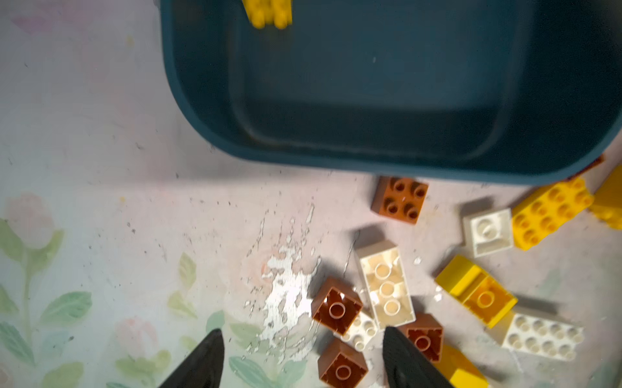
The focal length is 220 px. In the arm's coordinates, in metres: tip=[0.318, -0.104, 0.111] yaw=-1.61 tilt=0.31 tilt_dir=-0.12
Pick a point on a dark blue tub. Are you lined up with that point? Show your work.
Dark blue tub: pixel (452, 89)
Where the gripper would land: (298, 251)
Gap right in the image: about 0.121 m
Gap up in the image: about 0.125 m
Image right, in the arm's axes = (cos(yaw), sin(yaw)) = (cos(-1.61), sin(-1.61)) = (-0.039, -0.999)
Image up, in the arm's axes = (-sin(yaw), cos(yaw)) = (0.999, -0.039)
Move = gap right * image right + gap up * image up = 0.121 * (-0.039, -0.999) + 0.125 * (0.999, -0.039) = (0.120, -0.126) m
New position = tip + move = (0.318, -0.104) + (0.120, -0.126) = (0.438, -0.230) m
Distance to move = sqrt(0.120^2 + (-0.126)^2) = 0.174 m
Lined up (within 0.02 m)? 0.174 >= 0.02, so no
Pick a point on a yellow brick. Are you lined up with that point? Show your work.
Yellow brick: pixel (558, 201)
Where the gripper would land: (298, 251)
Gap right in the image: about 0.212 m
Gap up in the image: about 0.043 m
Image right, in the arm's axes = (cos(yaw), sin(yaw)) = (cos(-1.61), sin(-1.61)) = (-0.039, -0.999)
Image up, in the arm's axes = (-sin(yaw), cos(yaw)) = (0.999, -0.039)
Move = gap right * image right + gap up * image up = 0.212 * (-0.039, -0.999) + 0.043 * (0.999, -0.039) = (0.035, -0.213) m
New position = tip + move = (0.318, -0.104) + (0.035, -0.213) = (0.353, -0.317) m
Distance to move = sqrt(0.035^2 + (-0.213)^2) = 0.216 m
Lined up (within 0.02 m)? 0.216 >= 0.02, so no
